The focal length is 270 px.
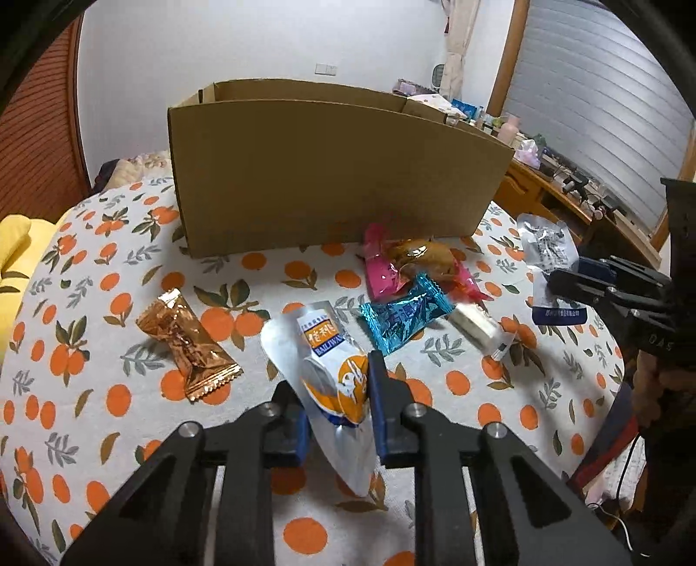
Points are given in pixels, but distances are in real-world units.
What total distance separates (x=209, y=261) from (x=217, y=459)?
0.166 metres

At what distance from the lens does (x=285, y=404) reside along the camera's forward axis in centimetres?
8.6

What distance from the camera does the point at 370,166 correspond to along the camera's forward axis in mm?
181

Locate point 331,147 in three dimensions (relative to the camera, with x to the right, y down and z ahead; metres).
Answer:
(-0.010, -0.094, 0.160)

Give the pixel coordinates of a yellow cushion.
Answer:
(13,243)

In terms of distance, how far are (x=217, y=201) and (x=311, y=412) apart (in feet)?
0.489

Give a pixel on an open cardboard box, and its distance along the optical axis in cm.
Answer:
(330, 173), 17.6 cm

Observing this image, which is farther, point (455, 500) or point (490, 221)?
point (490, 221)

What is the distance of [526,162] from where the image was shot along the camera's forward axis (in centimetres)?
108.7

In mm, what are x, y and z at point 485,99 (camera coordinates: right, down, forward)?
(1028, -1395, 1395)

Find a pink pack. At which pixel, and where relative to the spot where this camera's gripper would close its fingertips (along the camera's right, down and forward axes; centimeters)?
(380,268), offset (2.6, -5.0, 6.7)

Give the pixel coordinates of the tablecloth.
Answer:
[108,392]

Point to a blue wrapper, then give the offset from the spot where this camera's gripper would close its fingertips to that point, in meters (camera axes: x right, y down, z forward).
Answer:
(402, 315), offset (0.037, -0.017, 0.042)

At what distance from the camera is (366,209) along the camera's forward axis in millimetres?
213

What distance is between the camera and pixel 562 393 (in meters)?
0.161

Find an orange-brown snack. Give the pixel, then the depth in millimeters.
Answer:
[424,255], 191 millimeters

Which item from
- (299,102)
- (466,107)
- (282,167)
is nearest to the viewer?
(299,102)

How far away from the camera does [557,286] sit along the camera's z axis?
0.139m

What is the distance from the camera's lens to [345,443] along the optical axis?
97 mm

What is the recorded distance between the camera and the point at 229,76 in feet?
4.166

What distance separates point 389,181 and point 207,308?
16.4 centimetres

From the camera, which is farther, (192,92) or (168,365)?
(192,92)

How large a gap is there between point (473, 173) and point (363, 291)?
15.5 cm
